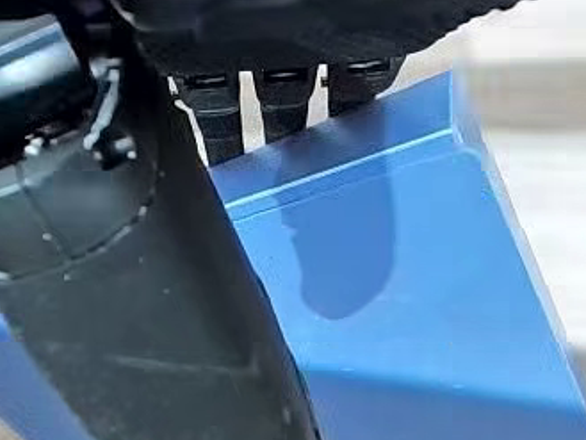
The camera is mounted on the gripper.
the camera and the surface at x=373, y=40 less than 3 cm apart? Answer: No.
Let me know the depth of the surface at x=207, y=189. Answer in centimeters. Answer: 7.6 cm or so.
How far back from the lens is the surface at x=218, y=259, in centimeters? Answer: Its depth is about 7.6 cm.
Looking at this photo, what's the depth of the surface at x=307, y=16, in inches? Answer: 2.4 in.
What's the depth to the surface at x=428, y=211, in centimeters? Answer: It's about 13.0 cm away.
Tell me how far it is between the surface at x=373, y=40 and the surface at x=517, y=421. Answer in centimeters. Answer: Around 14.8 cm.
